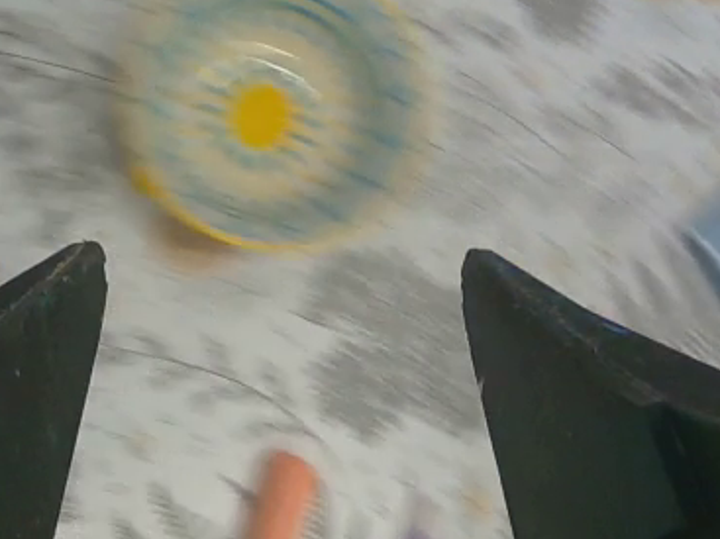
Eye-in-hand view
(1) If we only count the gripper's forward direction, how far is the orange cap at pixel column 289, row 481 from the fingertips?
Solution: roughly 1.0 inches
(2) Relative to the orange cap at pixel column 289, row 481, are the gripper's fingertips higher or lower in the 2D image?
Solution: higher
